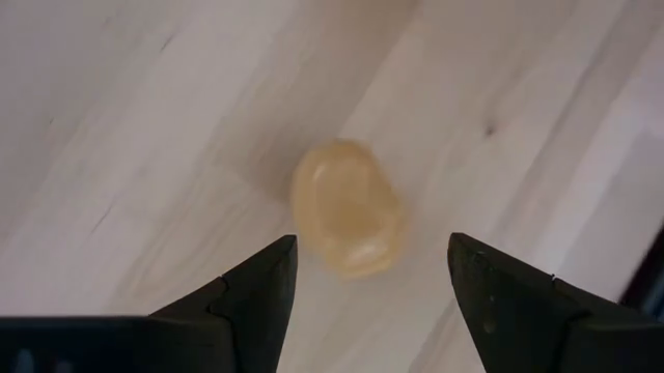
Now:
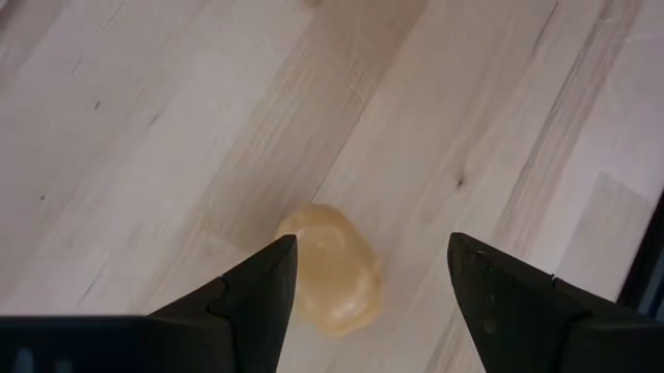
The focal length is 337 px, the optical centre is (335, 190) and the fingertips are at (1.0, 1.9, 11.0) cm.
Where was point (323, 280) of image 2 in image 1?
[342, 219]
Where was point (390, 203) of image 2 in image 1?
[416, 147]
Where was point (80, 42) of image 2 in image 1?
out of view
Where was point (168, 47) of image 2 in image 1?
out of view
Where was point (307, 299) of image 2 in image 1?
[324, 240]
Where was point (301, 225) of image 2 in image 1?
[322, 163]
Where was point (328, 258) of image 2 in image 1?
[349, 197]
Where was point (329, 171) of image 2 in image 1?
[352, 112]
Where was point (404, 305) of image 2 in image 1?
[424, 251]
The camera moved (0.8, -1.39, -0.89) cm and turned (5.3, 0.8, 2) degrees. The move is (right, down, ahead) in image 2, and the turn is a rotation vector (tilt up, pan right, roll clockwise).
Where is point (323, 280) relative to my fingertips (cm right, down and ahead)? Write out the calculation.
Match in image 1: (342, 219)
Lens distortion: small
Without the rotation = (342, 219) rotated by (-5.3, -0.8, -2) degrees = (339, 251)
Disparity in y = 251 - 280 = -29 px
Pixels from centre = 251 - 190 = 61 px
Depth = (focal length * move down - pixels from centre * move ahead) / disparity = (337 * (-1.39) - 61 * (-0.89)) / (-29) = (-468.43 - (-54.29)) / (-29) = -414.14 / (-29) = 14.3 cm
Right of the camera = (x - centre x) * depth / focal length = (323 - 335) * 14.3 / 337 = -0.5 cm
Down from the camera = (y - centre y) * depth / focal length = (280 - 190) * 14.3 / 337 = 3.8 cm
From the fingertips = (right, down, depth) - fingertips = (-0.5, 3.8, 14.3) - (1.0, 1.9, 11.0) = (-1.5, 1.9, 3.3) cm
Would the fingertips close on that exact spot? no
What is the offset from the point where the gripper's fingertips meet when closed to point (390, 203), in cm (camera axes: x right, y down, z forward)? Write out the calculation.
Match in image 1: (416, 147)
Lens distortion: small
Without the rotation = (416, 147) rotated by (-5.3, -0.8, -2) degrees = (409, 176)
Disparity in y = 176 - 203 = -27 px
Pixels from centre = 176 - 190 = -14 px
Depth = (focal length * move down - pixels from centre * move ahead) / disparity = (337 * (-1.39) - (-14) * (-0.89)) / (-27) = (-468.43 - 12.46) / (-27) = -480.89 / (-27) = 17.8 cm
Right of the camera = (x - centre x) * depth / focal length = (390 - 335) * 17.8 / 337 = 2.9 cm
Down from the camera = (y - centre y) * depth / focal length = (203 - 190) * 17.8 / 337 = 0.7 cm
From the fingertips = (right, down, depth) - fingertips = (2.9, 0.7, 17.8) - (1.0, 1.9, 11.0) = (1.9, -1.2, 6.8) cm
Would the fingertips close on that exact spot? no
